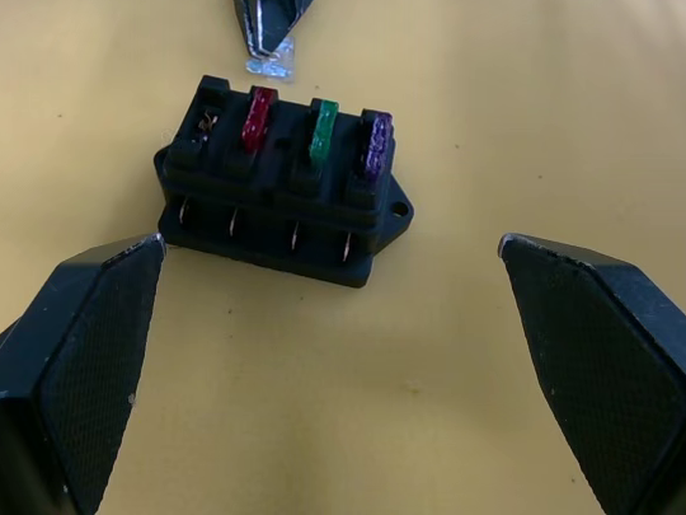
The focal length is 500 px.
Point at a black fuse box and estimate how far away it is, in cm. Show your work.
Pixel: (281, 185)
Opposite edges: (266, 266), (302, 104)
Size in pixels = √((302 - 266)² + (266 - 104)²) = 166 px
Actual size ≈ 4.6 cm
Distance from the camera = focal length × actual size / size in pixels = 500 × 4.6 / 166 = 13.9 cm
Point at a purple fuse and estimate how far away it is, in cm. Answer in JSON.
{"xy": [383, 121], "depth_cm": 12.9}
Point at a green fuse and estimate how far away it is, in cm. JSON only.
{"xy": [322, 140], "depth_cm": 12.5}
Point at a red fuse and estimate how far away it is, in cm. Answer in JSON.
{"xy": [253, 132], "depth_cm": 12.7}
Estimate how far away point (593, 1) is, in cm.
21.7
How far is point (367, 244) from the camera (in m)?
0.133
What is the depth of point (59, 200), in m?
0.156
